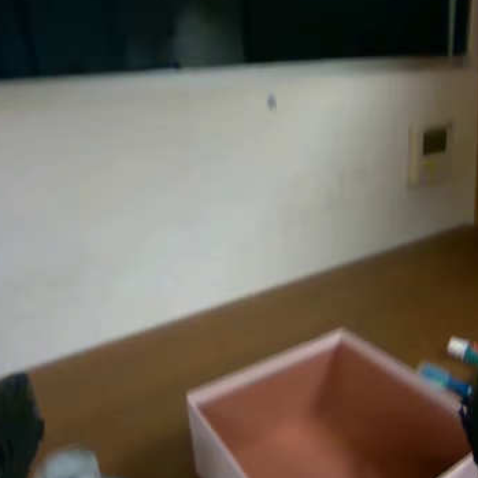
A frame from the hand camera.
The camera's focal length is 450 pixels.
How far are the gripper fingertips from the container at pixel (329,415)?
Around 0.442 m
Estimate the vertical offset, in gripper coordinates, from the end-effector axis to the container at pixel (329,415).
Down 0.325 m
